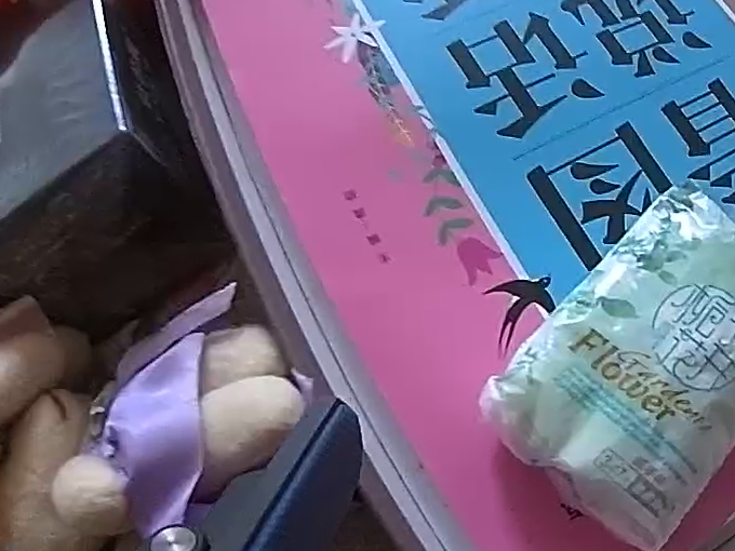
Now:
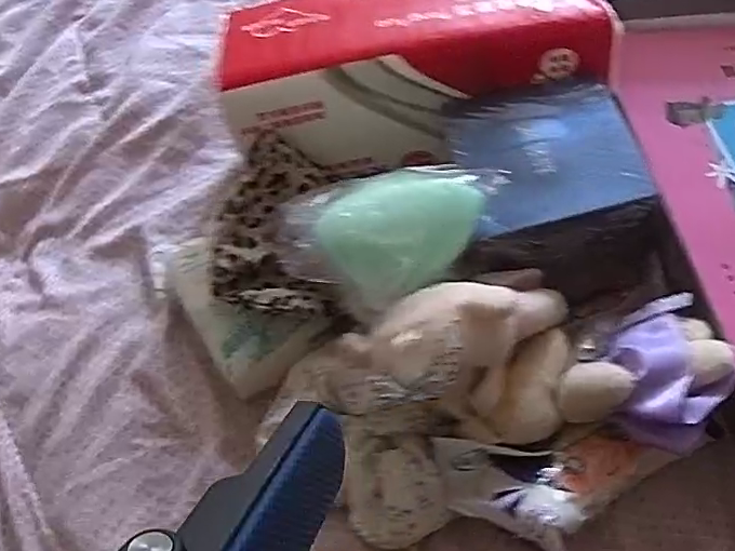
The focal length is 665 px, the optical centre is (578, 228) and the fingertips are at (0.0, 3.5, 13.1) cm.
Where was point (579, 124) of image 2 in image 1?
[42, 50]
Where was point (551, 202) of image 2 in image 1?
out of view
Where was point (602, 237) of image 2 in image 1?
[85, 224]
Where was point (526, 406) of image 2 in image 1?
[23, 535]
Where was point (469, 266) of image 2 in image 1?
out of view
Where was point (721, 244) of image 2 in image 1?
[343, 159]
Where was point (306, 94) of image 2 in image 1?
out of view
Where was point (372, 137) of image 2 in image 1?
out of view
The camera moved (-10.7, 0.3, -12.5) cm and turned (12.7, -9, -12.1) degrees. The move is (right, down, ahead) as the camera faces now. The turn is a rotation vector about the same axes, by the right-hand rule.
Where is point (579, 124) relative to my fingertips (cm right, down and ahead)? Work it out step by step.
Match in image 1: (42, 50)
Lens distortion: too large to triangulate
Estimated depth ≈ 27.9 cm
Right of the camera = (x - centre x) · depth / focal length = (579 - 578) · 27.9 / 665 = 0.0 cm
Down from the camera = (y - centre y) · depth / focal length = (124 - 228) · 27.9 / 665 = -4.4 cm
From the fingertips = (right, down, depth) - fingertips = (0.0, -4.4, 27.9) - (0.0, 3.5, 13.1) = (0.0, -7.9, 14.8) cm
Between the fingers? no
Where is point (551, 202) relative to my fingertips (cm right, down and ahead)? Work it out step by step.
Match in image 1: out of view, so can't triangulate
Estimated depth ≈ 25.6 cm
Right of the camera = (x - centre x) · depth / focal length = (551 - 578) · 25.6 / 665 = -1.0 cm
Down from the camera = (y - centre y) · depth / focal length = (202 - 228) · 25.6 / 665 = -1.0 cm
From the fingertips = (right, down, depth) - fingertips = (-1.0, -1.0, 25.6) - (0.0, 3.5, 13.1) = (-1.0, -4.5, 12.5) cm
Between the fingers? no
